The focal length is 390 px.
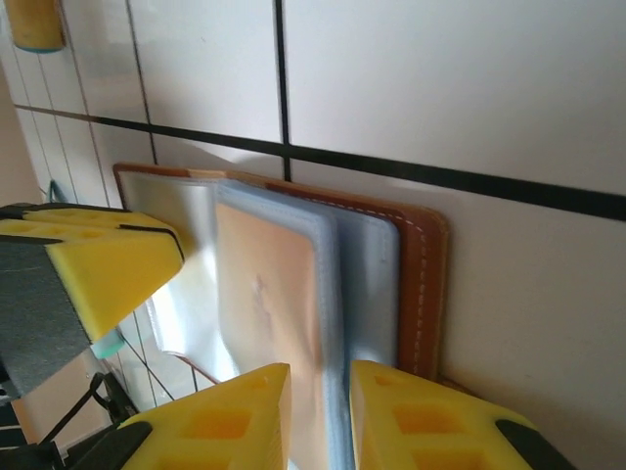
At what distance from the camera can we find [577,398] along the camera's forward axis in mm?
70

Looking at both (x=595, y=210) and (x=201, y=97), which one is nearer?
(x=595, y=210)

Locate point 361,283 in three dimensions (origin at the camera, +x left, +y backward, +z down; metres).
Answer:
(-0.012, -0.092, 0.010)

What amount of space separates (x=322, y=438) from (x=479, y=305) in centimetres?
5.9

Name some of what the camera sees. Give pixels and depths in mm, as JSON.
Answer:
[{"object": "yellowish card", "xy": [266, 295], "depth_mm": 113}]

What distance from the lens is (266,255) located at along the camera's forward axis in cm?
10.7

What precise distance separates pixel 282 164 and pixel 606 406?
0.092 metres

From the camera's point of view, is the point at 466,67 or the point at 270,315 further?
the point at 270,315

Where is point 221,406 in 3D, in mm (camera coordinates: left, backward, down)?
(17, -70, 31)

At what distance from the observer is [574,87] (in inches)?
2.27

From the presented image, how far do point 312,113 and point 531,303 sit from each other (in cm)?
6.6

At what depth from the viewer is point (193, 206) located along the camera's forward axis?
14.1cm

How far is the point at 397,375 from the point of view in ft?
0.263

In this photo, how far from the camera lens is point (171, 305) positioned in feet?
0.607

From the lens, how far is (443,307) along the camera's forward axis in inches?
3.40

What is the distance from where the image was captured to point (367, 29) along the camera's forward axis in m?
0.081

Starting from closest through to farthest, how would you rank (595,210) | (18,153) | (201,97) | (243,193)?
(595,210) → (243,193) → (201,97) → (18,153)

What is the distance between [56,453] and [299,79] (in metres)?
0.457
